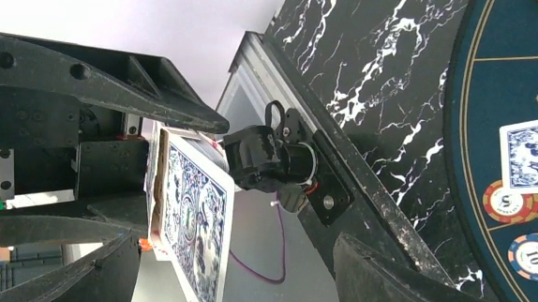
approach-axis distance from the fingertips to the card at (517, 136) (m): 0.170
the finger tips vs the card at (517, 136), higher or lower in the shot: lower
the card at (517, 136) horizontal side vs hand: right
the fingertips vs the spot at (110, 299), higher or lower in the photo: higher
